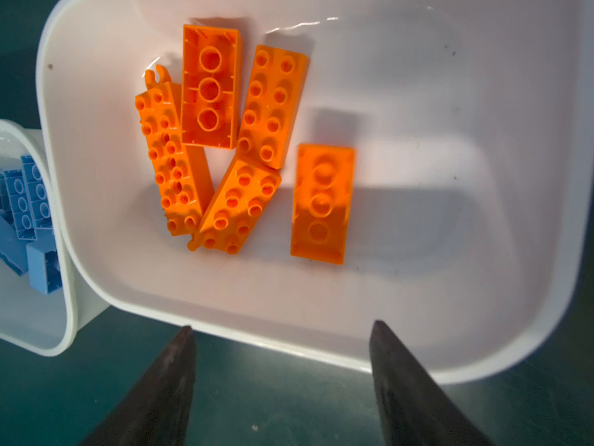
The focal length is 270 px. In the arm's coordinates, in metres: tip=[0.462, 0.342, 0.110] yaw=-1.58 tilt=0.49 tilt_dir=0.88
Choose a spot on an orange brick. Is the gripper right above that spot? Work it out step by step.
Orange brick: at (323, 203)
Going straight down, the gripper lands at: (318, 271)
Error right in the image ≈ 0.002 m
Error up in the image ≈ 0.036 m
Image right, in the arm's axes = (cos(yaw), sin(yaw)) = (cos(-1.58), sin(-1.58)) = (-0.009, -1.000)
Image up, in the arm's axes = (-sin(yaw), cos(yaw)) = (1.000, -0.009)
Move = error right * image right + error up * image up = 0.002 * (-0.009, -1.000) + 0.036 * (1.000, -0.009) = (0.036, -0.002) m
Goal = tip + move = (0.462, 0.342) + (0.036, -0.002) = (0.498, 0.340) m
Distance to move = sqrt(0.036^2 + (-0.002)^2) = 0.036 m
Lined up (within 0.02 m)? 0.036 >= 0.02, so no
